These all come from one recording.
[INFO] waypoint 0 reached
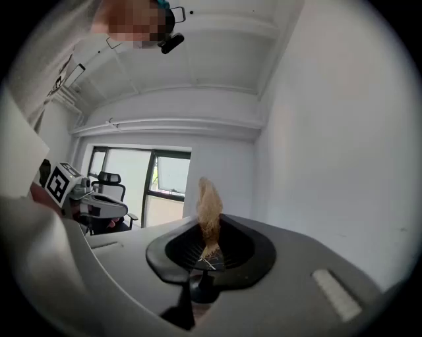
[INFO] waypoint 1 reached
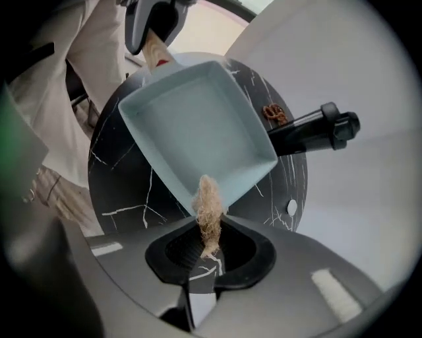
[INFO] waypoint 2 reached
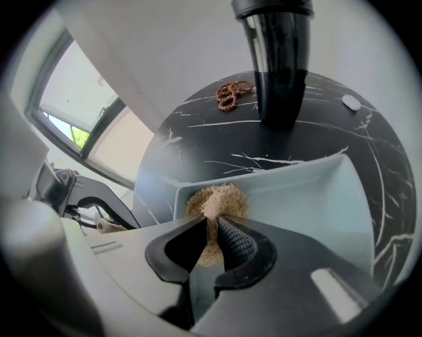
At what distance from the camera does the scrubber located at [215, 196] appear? The scrubber located at [215, 196] sits about 0.11 m away.
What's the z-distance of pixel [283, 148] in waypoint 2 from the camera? 0.13 m.
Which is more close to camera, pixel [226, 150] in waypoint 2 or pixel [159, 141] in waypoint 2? Closer: pixel [226, 150] in waypoint 2
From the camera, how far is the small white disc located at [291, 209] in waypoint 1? Looks like 0.28 m.
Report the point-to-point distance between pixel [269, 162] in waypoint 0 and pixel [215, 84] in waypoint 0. roughly 1.83 m
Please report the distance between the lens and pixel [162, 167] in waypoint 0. That's 1.89 m.
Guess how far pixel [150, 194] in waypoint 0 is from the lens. I'd say 1.75 m.
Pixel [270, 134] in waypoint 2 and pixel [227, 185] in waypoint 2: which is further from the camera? Pixel [270, 134] in waypoint 2 is further.
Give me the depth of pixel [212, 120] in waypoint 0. Estimated at 1.18 m.
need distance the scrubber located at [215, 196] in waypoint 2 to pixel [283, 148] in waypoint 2 approx 0.12 m
